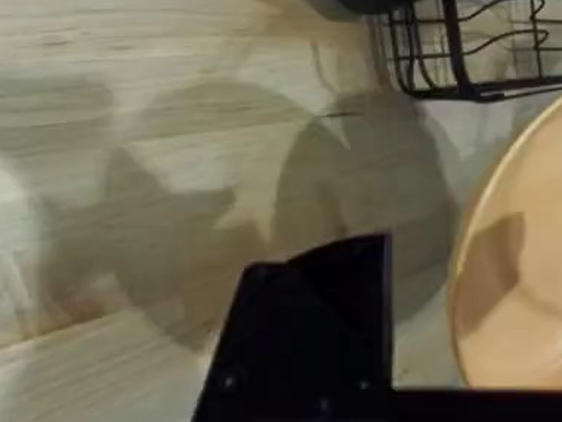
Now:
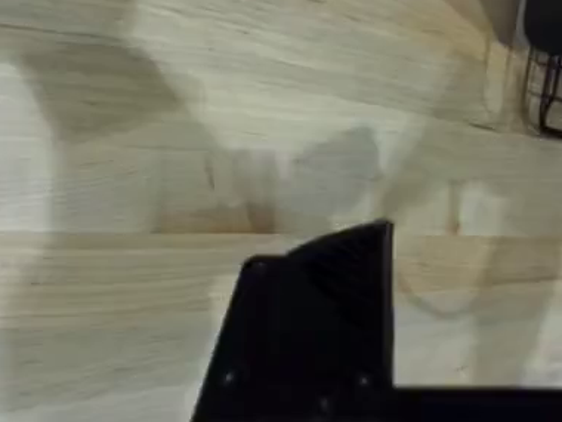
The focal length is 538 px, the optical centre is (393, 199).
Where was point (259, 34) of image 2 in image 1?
out of view
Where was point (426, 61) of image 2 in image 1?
[236, 66]
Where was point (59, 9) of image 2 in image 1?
out of view
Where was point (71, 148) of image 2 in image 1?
out of view
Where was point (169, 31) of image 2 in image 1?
out of view
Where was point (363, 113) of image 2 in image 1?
[172, 148]
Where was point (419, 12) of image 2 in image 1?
[205, 15]
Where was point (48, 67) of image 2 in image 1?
out of view
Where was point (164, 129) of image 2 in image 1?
out of view
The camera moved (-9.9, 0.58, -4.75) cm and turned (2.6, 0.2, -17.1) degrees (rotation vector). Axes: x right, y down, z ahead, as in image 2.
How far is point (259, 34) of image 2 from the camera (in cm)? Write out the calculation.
In image 1: out of view, so can't triangulate
Estimated depth ≈ 31.6 cm
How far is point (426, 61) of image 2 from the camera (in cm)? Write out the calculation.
In image 1: (236, 66)
Lens distortion: small
Corrected for the turn = (236, 66) rotated by (-2.6, -0.2, 17.1) degrees = (278, 51)
Parallax in x = 278 − 426 = -148 px
Pixels from centre = 278 − 393 = -115 px
Depth = (focal length × move right − pixels from centre × move ahead) / parallax = (538 × (-9.9) − (-115) × (-4.75)) / (-148) = (-5326.2 − 546.25) / (-148) = -5872.45 / (-148) = 39.7 cm
